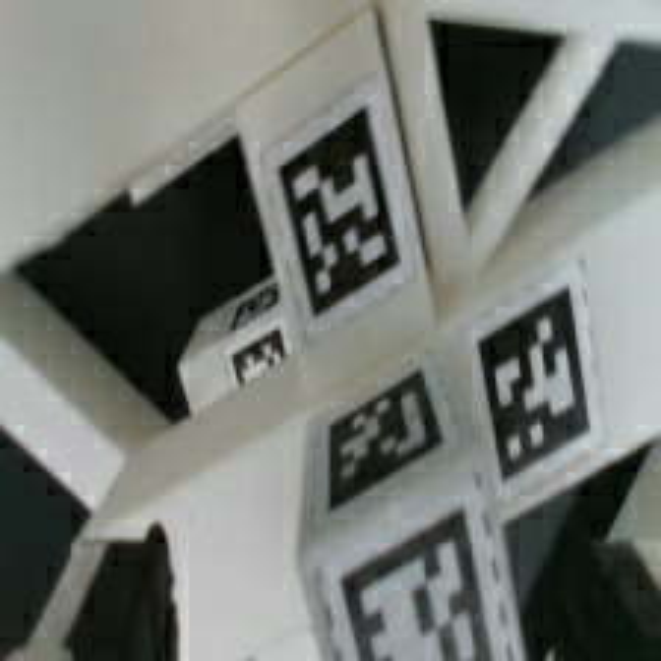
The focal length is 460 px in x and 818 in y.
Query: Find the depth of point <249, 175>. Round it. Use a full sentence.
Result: From the lens, point <249, 175> is about 20 centimetres away.
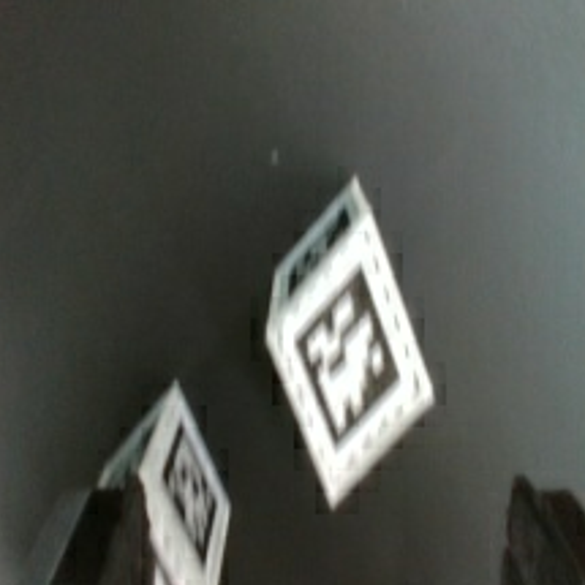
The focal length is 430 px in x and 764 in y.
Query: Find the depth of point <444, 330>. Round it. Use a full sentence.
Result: From the lens, point <444, 330> is about 14 centimetres away.
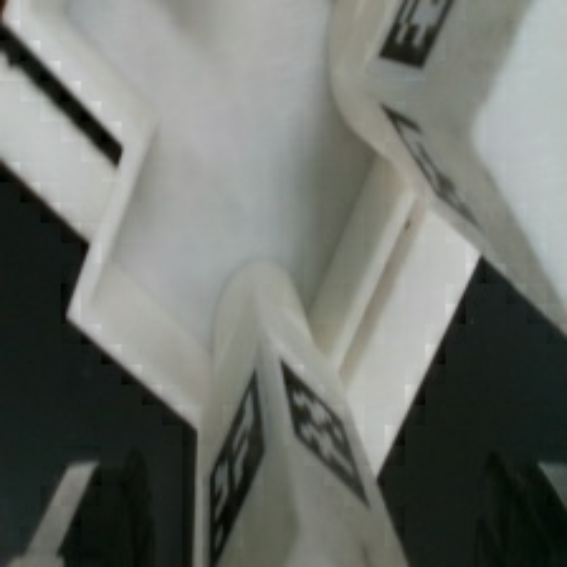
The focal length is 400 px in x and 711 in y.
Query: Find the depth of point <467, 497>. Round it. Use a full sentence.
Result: From the lens, point <467, 497> is about 18 centimetres away.
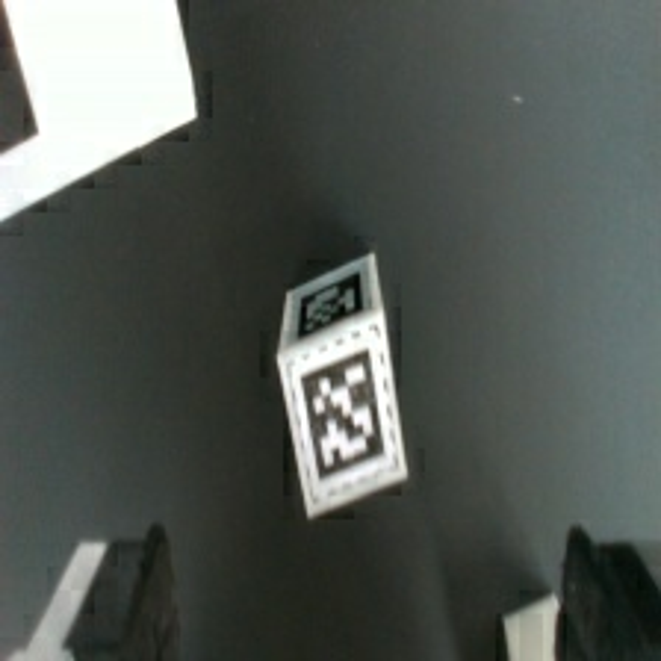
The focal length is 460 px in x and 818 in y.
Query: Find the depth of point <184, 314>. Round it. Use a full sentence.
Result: From the lens, point <184, 314> is about 17 centimetres away.
